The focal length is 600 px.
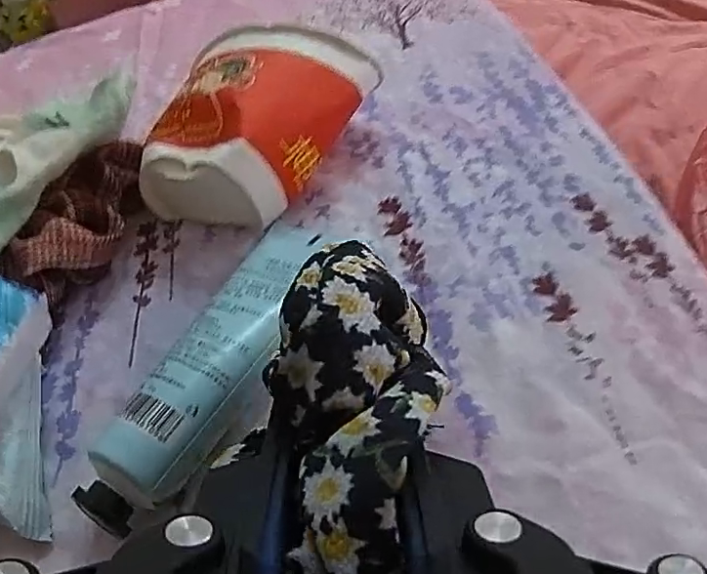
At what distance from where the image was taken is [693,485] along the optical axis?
12.5 cm

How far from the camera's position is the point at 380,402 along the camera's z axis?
0.100 meters

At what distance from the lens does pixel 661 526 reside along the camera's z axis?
0.121 meters

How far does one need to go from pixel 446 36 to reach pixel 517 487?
24.4cm

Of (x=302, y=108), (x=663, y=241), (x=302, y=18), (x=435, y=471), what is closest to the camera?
(x=435, y=471)

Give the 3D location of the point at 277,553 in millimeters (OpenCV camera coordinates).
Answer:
(-10, 37, 77)

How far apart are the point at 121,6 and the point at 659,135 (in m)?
1.735

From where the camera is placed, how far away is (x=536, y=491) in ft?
0.437

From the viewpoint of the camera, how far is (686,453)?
13.1 cm

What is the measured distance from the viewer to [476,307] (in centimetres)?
17.4

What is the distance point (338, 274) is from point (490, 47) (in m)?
0.221

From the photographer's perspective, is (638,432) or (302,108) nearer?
(638,432)

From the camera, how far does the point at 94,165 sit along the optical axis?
0.659ft

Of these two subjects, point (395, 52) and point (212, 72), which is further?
point (395, 52)

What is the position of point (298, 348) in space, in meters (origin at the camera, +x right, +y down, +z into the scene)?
(-0.010, 0.011, 0.107)

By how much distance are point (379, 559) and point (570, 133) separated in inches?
7.66

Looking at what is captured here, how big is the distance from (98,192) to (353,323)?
138 mm

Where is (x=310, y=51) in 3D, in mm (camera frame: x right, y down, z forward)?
(-16, -90, 218)

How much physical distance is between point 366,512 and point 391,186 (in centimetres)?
15.0

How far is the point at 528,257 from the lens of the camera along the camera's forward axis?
184 mm

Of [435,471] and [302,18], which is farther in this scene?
[302,18]

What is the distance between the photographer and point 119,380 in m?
0.174

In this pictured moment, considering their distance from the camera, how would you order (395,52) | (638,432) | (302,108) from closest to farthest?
(638,432) < (302,108) < (395,52)
